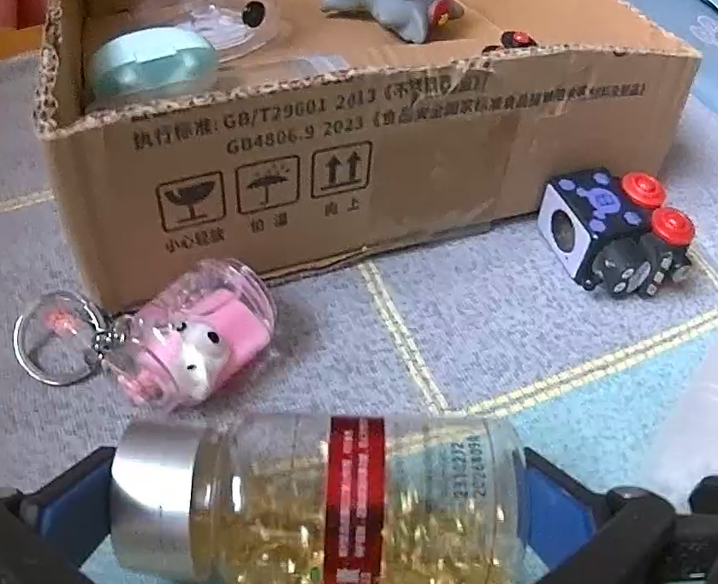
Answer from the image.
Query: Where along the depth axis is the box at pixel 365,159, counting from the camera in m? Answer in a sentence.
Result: The distance from the camera to the box at pixel 365,159 is 0.199 m.
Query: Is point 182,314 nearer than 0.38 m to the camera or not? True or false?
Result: True.
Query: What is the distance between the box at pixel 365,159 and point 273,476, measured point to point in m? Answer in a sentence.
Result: Point 273,476 lies at a distance from the box at pixel 365,159 of about 0.110 m.
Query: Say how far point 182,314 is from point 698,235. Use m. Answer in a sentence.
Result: The Euclidean distance from point 182,314 to point 698,235 measures 0.229 m.
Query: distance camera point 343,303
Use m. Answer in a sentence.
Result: The camera is separated from point 343,303 by 0.220 m.
